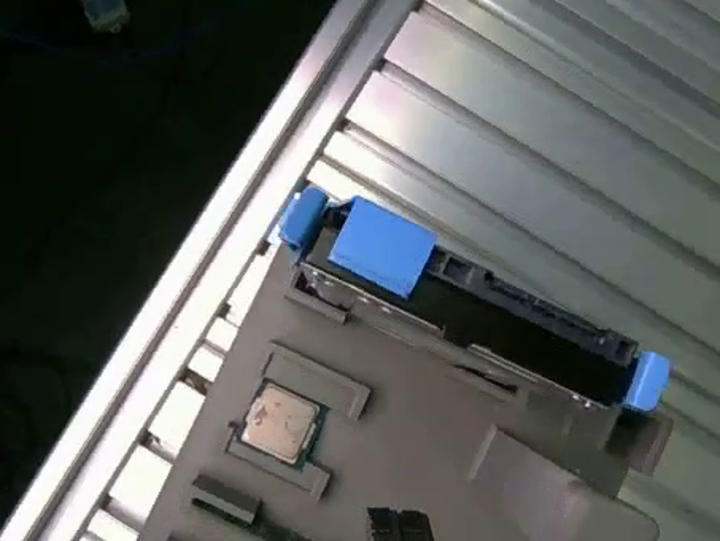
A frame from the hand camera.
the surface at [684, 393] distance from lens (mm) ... 341
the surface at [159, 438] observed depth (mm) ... 333
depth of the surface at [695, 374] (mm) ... 342
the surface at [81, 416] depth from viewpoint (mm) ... 329
